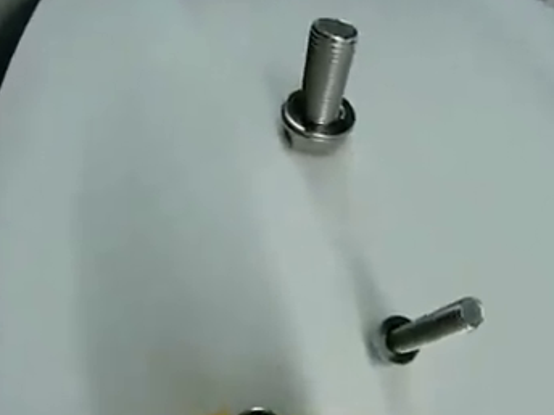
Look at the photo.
As the crow flies, the white counter at [140, 211] to the large threaded stud at [326, 84] is 100 millimeters.
Between the small bolt at [430, 327] and the large threaded stud at [326, 84], the object deeper in the scene is the large threaded stud.
The distance from pixel [165, 217] to the small bolt at [430, 327] is 116 millimeters.
As for pixel [474, 53] and pixel [324, 26], the farther away is pixel [474, 53].
The estimated depth of the white counter at [140, 211] from the camera is 148 millimeters.
The image puts pixel [411, 209] at a depth of 158 millimeters.
The camera's distance to pixel [469, 382] comes out to 118 millimeters.
The camera sees pixel [45, 217] at a depth of 144 millimeters.
